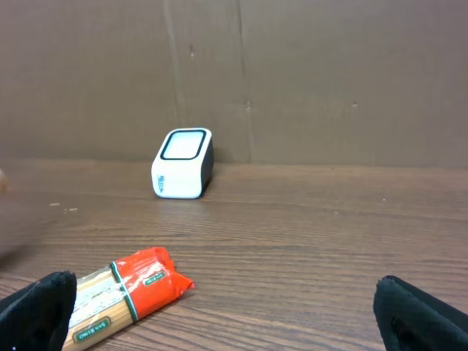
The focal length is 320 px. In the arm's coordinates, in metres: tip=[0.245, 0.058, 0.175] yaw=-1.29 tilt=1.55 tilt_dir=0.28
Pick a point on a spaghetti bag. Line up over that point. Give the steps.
Spaghetti bag: at (137, 284)
Where the gripper would land: below the image
Gap right in the image ≈ -0.105 m
Gap up in the image ≈ 0.171 m
Image right, in the arm's axes = (cos(yaw), sin(yaw)) = (cos(-1.29), sin(-1.29)) = (0.277, -0.961)
Image up, in the arm's axes = (-sin(yaw), cos(yaw)) = (0.961, 0.277)
Move = gap right · image right + gap up · image up = -0.105 · (0.277, -0.961) + 0.171 · (0.961, 0.277) = (0.135, 0.148) m
Goal = tip + move = (0.245, 0.058) + (0.135, 0.148) = (0.380, 0.206) m
Distance to move = √(0.135² + 0.148²) = 0.200 m
Lined up to begin with (within 0.02 m)? 0.200 ≥ 0.02, so no
